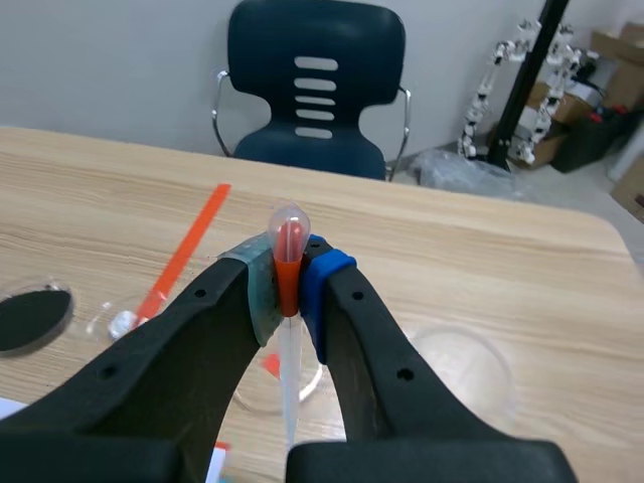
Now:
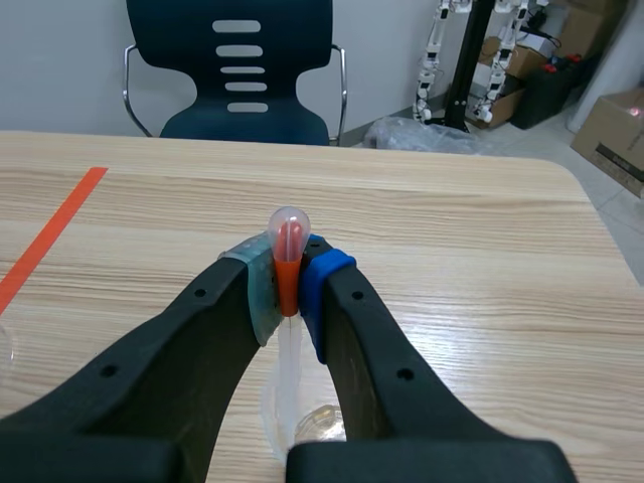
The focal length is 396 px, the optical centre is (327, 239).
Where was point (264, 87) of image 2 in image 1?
[331, 116]
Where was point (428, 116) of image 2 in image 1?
[472, 152]
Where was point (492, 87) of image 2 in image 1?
[537, 131]
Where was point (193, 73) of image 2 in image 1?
[270, 99]
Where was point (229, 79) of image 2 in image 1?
[301, 107]
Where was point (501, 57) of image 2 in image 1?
[549, 104]
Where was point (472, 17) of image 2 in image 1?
[524, 66]
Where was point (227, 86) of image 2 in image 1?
[298, 112]
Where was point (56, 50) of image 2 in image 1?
[159, 71]
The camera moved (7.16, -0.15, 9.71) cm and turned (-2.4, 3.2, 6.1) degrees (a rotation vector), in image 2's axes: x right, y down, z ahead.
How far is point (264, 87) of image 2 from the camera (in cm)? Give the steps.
In image 1: (331, 116)
Lens distortion: small
Without the rotation = (331, 116) rotated by (2.4, -3.2, -6.1) degrees = (295, 99)
Disparity in x = 295 - 264 = 31 px
Pixels from centre = 295 - 327 = -32 px
Depth = (focal length * move right - pixels from centre * move ahead) / disparity = (396 * 7.16 - (-32) * 9.71) / 31 = (2835.36 - (-310.72)) / 31 = 3146.08 / 31 = 101.5 cm
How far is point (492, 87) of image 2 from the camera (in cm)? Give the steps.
In image 1: (537, 131)
Lens distortion: small
Without the rotation = (537, 131) rotated by (2.4, -3.2, -6.1) degrees = (499, 96)
Disparity in y = 96 - 87 = 9 px, too small to triangulate
Depth by eye ≈ 156.8 cm
